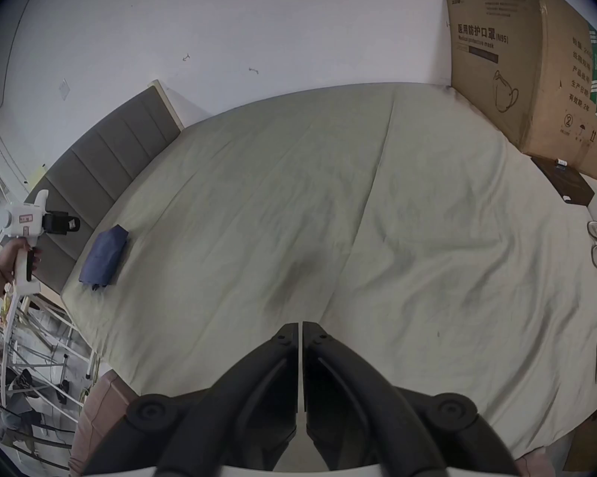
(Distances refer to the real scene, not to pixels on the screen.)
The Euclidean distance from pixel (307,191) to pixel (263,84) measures 866mm.
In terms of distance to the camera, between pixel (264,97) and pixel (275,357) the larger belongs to pixel (264,97).
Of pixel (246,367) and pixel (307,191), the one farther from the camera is pixel (307,191).
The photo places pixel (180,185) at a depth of 541mm.
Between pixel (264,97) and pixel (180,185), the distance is 710mm.
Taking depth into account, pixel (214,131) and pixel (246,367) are 927mm apart.
